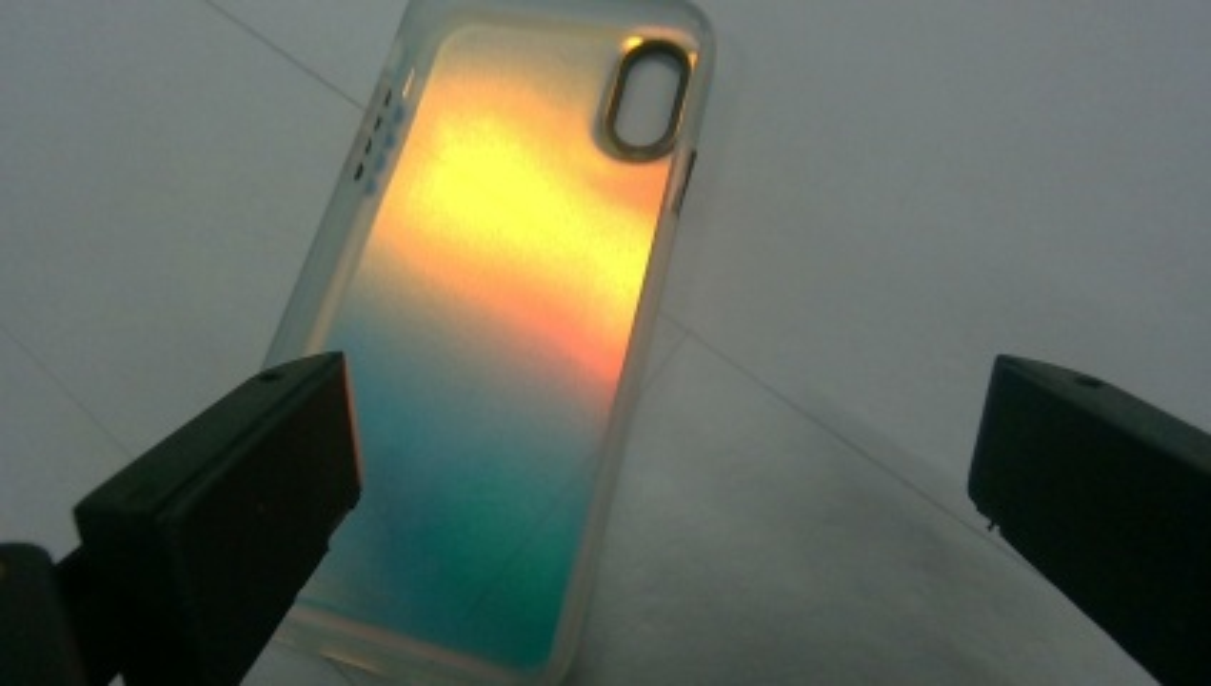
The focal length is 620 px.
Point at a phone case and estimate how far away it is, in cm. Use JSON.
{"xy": [478, 287], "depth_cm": 13.5}
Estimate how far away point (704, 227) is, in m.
0.135
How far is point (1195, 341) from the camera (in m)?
0.120
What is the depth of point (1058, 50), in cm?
14.0
